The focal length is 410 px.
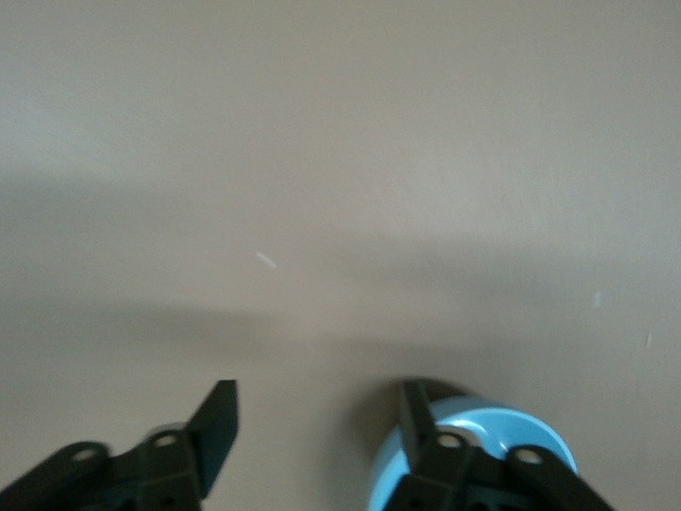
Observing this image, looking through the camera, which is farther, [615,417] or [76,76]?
[615,417]

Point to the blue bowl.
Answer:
(490, 443)

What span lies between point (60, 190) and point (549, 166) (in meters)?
0.300

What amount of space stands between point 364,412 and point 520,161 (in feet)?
0.640

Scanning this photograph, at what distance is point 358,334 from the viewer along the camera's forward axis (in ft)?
0.885

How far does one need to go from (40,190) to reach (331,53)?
0.184 m

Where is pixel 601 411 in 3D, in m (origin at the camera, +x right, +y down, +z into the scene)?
(0.190, 0.112, 0.302)

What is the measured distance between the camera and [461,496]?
3.54 inches

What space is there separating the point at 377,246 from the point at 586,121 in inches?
6.33

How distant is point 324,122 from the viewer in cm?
24.8

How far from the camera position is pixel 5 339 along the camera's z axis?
0.787 ft

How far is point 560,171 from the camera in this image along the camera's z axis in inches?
10.65

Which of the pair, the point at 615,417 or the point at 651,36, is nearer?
the point at 651,36

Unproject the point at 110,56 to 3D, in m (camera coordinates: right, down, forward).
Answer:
(-0.130, -0.113, 0.227)

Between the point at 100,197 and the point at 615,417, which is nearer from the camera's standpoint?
the point at 100,197

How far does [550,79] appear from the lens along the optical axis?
261mm

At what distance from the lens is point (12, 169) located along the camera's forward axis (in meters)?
0.228

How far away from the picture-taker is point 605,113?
0.269 m
